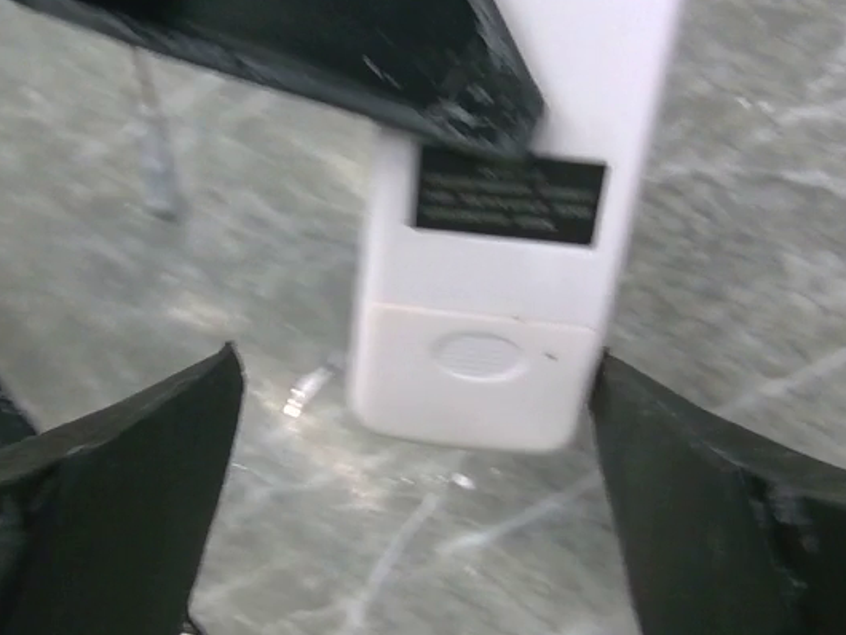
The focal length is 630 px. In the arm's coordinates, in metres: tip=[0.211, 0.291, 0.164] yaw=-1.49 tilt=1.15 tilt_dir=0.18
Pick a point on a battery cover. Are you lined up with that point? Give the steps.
Battery cover: pixel (474, 375)
Going straight down, the gripper lands at: (412, 369)
Error right in the image ≈ 0.017 m
Error up in the image ≈ -0.003 m
Image right, in the arm's axes = (cos(yaw), sin(yaw)) = (cos(-1.49), sin(-1.49)) = (0.081, -0.997)
Image up, in the arm's axes = (-sin(yaw), cos(yaw)) = (0.997, 0.081)
Move = error right × image right + error up × image up = 0.017 × (0.081, -0.997) + (-0.003) × (0.997, 0.081) = (-0.002, -0.017) m
Goal = tip + move = (0.211, 0.291) + (-0.002, -0.017) = (0.209, 0.274) m
Length of the move = √((-0.002)² + (-0.017)²) = 0.017 m
Lined up (within 0.02 m)? 0.017 < 0.02, so yes
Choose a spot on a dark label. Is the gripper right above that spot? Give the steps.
Dark label: pixel (511, 197)
Going straight down, the gripper lands at: (412, 369)
Error right in the image ≈ 0.027 m
Error up in the image ≈ 0.027 m
Image right, in the arm's axes = (cos(yaw), sin(yaw)) = (cos(-1.49), sin(-1.49)) = (0.081, -0.997)
Image up, in the arm's axes = (-sin(yaw), cos(yaw)) = (0.997, 0.081)
Move = error right × image right + error up × image up = 0.027 × (0.081, -0.997) + 0.027 × (0.997, 0.081) = (0.029, -0.025) m
Goal = tip + move = (0.211, 0.291) + (0.029, -0.025) = (0.240, 0.266) m
Length of the move = √(0.029² + (-0.025)²) = 0.038 m
Lined up (within 0.02 m)? 0.038 ≥ 0.02, so no
